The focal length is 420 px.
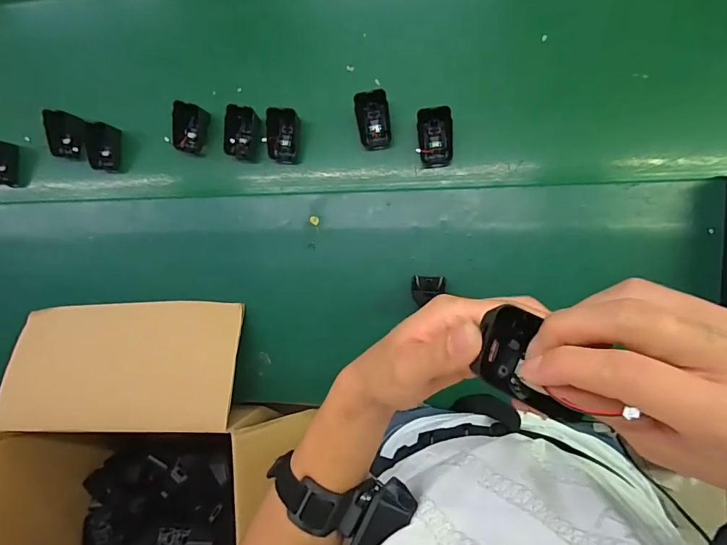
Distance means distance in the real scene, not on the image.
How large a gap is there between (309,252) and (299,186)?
0.098m

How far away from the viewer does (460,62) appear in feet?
1.964

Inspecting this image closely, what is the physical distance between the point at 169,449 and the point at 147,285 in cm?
30.0

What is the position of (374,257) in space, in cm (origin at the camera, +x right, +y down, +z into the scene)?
(1.5, -2.0, 57.9)

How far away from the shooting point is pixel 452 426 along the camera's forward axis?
43.6cm

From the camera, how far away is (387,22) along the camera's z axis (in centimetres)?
60.1

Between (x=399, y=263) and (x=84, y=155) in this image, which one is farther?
(x=84, y=155)

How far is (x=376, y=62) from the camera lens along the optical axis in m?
0.605

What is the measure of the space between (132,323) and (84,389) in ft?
0.370

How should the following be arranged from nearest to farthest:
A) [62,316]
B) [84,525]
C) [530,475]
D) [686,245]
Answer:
[530,475], [686,245], [62,316], [84,525]

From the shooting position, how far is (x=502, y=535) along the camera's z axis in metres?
0.287

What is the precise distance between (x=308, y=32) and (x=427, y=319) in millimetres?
533

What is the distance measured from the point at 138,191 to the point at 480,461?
1.976 feet

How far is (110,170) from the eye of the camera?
656 millimetres

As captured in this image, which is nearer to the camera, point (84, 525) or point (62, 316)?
point (62, 316)

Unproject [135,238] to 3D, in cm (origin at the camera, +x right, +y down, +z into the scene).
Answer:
(-35.6, -5.4, 65.9)

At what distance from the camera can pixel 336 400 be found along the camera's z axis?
29.7 centimetres

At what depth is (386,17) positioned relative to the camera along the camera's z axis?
0.602m

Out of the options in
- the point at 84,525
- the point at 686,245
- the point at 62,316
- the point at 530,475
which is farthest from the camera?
the point at 84,525

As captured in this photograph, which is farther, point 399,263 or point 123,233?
point 123,233

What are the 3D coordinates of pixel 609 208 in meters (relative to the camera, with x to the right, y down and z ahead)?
(0.310, -0.081, 0.532)

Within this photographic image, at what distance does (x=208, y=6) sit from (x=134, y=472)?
78.1 centimetres

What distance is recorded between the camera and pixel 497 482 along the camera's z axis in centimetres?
32.5
